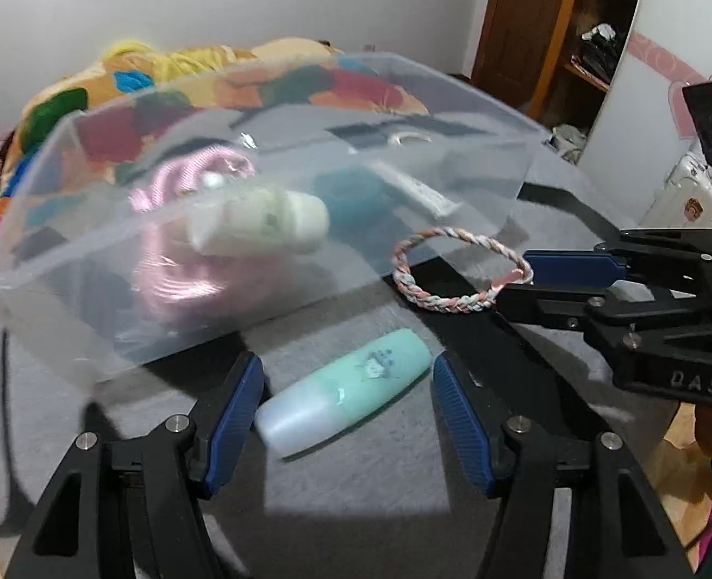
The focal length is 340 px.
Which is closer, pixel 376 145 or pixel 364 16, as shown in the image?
pixel 376 145

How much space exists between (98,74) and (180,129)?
56.4 centimetres

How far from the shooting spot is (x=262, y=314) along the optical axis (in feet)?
0.465

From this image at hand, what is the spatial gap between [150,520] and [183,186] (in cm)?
16.5

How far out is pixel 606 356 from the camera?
0.301ft

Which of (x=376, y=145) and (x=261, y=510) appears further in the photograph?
(x=376, y=145)

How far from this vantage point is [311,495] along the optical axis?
102 millimetres

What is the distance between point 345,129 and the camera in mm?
266

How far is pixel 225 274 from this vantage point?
11.3 centimetres

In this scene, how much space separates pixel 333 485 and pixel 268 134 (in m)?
0.239

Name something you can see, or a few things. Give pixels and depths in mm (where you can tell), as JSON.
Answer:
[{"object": "mint green bottle", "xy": [344, 392], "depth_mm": 115}, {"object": "white bottle", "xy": [262, 223], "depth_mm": 104}, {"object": "wooden wardrobe", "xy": [567, 19]}]

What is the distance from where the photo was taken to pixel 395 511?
0.327ft

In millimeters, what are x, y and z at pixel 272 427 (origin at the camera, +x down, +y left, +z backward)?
(47, 28, -104)

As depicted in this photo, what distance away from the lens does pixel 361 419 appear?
0.399 ft

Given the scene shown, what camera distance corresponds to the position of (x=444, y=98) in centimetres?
19.6

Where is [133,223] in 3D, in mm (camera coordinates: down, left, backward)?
(-18, 62, -78)

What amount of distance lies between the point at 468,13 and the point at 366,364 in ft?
8.410

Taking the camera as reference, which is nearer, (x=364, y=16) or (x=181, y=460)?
(x=181, y=460)
